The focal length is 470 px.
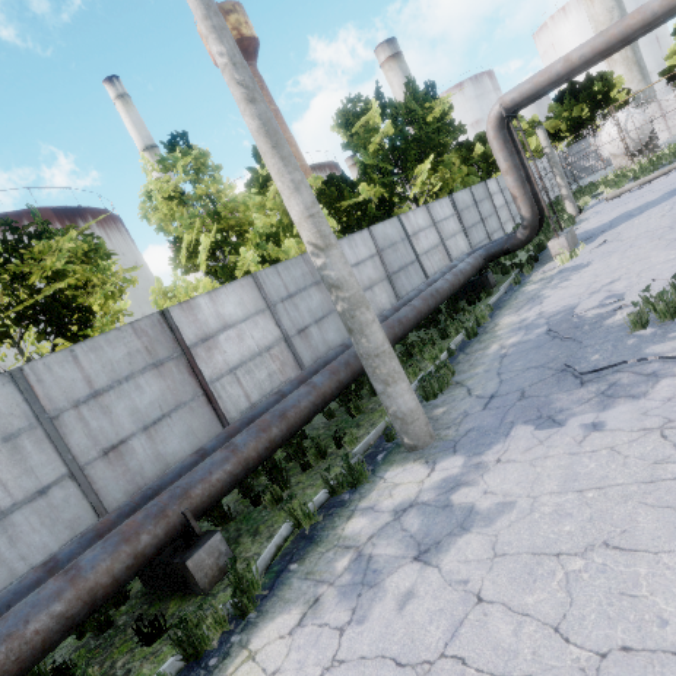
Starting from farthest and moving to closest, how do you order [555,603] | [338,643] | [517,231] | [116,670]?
[517,231], [116,670], [338,643], [555,603]

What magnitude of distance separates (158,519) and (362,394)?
19.9 feet

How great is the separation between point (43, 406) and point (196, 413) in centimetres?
278

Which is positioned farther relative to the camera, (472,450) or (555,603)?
(472,450)

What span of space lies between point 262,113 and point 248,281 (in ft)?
19.8

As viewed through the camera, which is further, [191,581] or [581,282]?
[581,282]

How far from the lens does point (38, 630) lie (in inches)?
176

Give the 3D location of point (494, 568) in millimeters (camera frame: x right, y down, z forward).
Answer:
(1317, 1937, 3838)

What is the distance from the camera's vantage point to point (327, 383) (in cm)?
842

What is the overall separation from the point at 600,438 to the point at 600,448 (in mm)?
200

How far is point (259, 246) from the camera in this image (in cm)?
1593

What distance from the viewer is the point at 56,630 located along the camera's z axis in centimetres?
457

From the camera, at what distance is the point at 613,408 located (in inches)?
207

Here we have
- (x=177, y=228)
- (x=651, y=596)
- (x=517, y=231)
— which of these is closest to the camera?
(x=651, y=596)

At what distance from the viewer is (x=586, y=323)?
811 centimetres

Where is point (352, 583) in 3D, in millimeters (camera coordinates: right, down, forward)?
(151, 2432, 4567)

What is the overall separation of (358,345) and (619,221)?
46.5 feet

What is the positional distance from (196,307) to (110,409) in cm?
299

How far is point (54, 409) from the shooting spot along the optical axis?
7761 mm

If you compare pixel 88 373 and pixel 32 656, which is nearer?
pixel 32 656

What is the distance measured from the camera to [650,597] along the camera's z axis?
294 centimetres

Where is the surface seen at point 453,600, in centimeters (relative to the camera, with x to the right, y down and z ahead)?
(94, 214, 373)

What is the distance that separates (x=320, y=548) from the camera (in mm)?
5471
